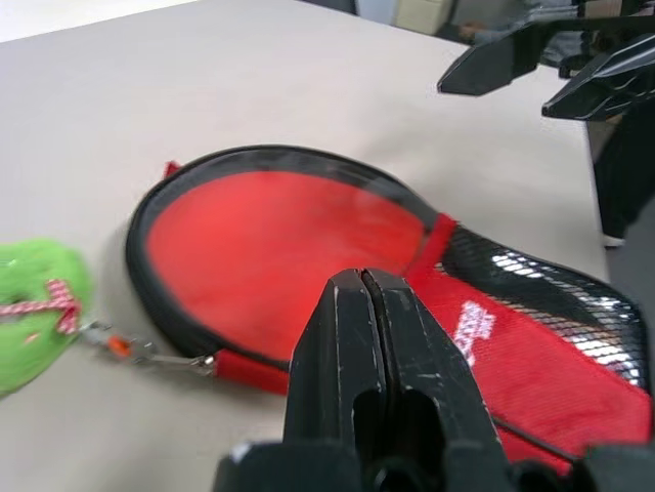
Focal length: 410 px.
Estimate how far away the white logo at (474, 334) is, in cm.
17.4
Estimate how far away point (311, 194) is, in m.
0.26
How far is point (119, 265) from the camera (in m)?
0.22
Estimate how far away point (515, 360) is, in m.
0.17
